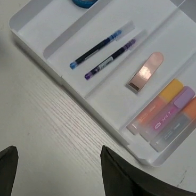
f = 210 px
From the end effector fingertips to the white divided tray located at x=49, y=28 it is 0.309 m.
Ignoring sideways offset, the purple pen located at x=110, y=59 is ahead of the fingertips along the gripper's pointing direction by 0.244 m.
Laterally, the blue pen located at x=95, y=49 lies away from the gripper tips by 0.054 m to the right.
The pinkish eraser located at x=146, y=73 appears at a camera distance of 0.339 m.
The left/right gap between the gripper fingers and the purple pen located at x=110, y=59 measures 0.080 m to the right.
